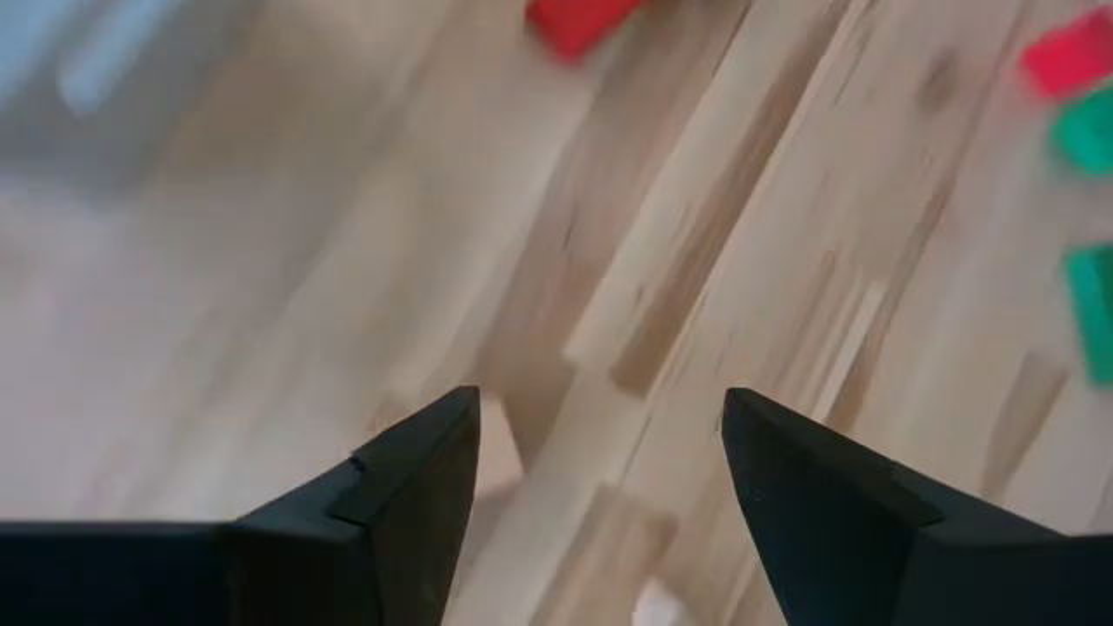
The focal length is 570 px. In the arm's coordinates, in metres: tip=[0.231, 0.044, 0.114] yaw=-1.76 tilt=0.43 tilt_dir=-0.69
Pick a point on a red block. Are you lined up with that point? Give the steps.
Red block: at (1068, 59)
Going straight down, the gripper lands at: (517, 370)
Error right in the picture ≈ 0.288 m
Error up in the picture ≈ 0.158 m
Picture right, in the arm's axes = (cos(yaw), sin(yaw)) = (cos(-1.76), sin(-1.76)) = (-0.188, -0.982)
Picture up, in the arm's axes = (-sin(yaw), cos(yaw)) = (0.982, -0.188)
Move = error right · picture right + error up · picture up = 0.288 · (-0.188, -0.982) + 0.158 · (0.982, -0.188) = (0.101, -0.313) m
Goal = tip + move = (0.231, 0.044) + (0.101, -0.313) = (0.332, -0.269) m
Distance to move = √(0.101² + (-0.313)²) = 0.329 m
Lined up (within 0.02 m)? 0.329 ≥ 0.02, so no
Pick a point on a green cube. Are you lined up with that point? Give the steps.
Green cube: at (1087, 263)
Going straight down, the gripper lands at: (517, 370)
Error right in the picture ≈ 0.311 m
Error up in the picture ≈ 0.052 m
Picture right, in the arm's axes = (cos(yaw), sin(yaw)) = (cos(-1.76), sin(-1.76)) = (-0.188, -0.982)
Picture up, in the arm's axes = (-sin(yaw), cos(yaw)) = (0.982, -0.188)
Move = error right · picture right + error up · picture up = 0.311 · (-0.188, -0.982) + 0.052 · (0.982, -0.188) = (-0.007, -0.315) m
Goal = tip + move = (0.231, 0.044) + (-0.007, -0.315) = (0.224, -0.271) m
Distance to move = √((-0.007)² + (-0.315)²) = 0.315 m
Lined up (within 0.02 m)? 0.315 ≥ 0.02, so no
